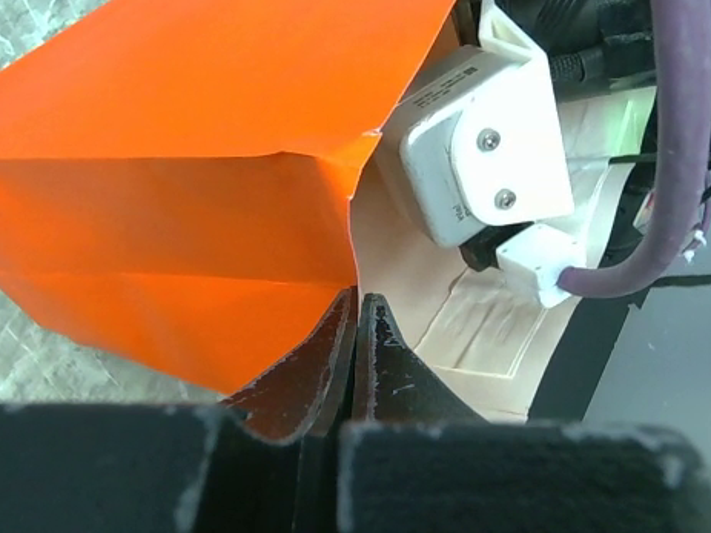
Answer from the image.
### The spot at pixel (373, 489): less than 1 cm from camera?
No

### Depth order question: does the spot at pixel (301, 203) come after the spot at pixel (693, 403) going away from the camera?
No

### I need to know if the spot at pixel (504, 367) is closer than 30 cm to the camera.
Yes

### The spot at pixel (519, 142) — depth in centimetres?
That's 15.1 cm.

### i need the depth for the spot at pixel (364, 301)
Measure in centimetres.
It's about 13.8 cm away.

